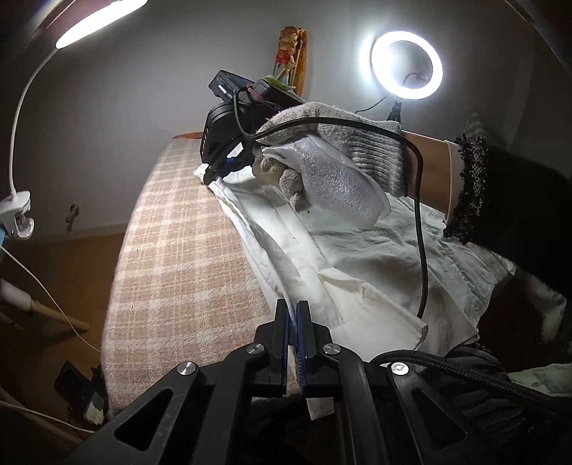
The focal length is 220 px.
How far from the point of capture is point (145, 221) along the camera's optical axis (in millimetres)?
247

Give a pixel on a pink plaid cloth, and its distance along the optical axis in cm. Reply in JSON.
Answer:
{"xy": [186, 250], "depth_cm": 22.5}

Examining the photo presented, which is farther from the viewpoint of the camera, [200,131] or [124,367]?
[200,131]

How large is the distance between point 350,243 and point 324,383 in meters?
0.213

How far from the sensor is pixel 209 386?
0.065 meters

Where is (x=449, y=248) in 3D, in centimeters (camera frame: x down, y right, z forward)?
(0.2, 27.2, 29.8)

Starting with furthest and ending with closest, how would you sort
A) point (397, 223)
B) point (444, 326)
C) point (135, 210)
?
point (397, 223) > point (135, 210) > point (444, 326)

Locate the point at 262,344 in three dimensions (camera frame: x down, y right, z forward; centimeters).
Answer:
(4.0, -1.0, 8.5)

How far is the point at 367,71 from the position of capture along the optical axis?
1.684 ft

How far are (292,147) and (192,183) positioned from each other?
21.9cm

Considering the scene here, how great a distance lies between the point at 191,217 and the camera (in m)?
0.263

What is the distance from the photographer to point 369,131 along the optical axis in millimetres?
142

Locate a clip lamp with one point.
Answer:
(14, 215)

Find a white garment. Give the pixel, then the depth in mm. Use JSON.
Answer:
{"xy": [358, 258], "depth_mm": 242}

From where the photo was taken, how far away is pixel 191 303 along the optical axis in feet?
0.605

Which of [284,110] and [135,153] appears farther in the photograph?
[135,153]

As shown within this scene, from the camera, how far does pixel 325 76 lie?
51.5 cm

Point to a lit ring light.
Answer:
(375, 64)

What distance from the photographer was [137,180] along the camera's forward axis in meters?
0.563

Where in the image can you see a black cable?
[419, 232]

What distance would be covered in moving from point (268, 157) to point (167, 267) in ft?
0.494

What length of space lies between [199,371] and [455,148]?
0.210 metres
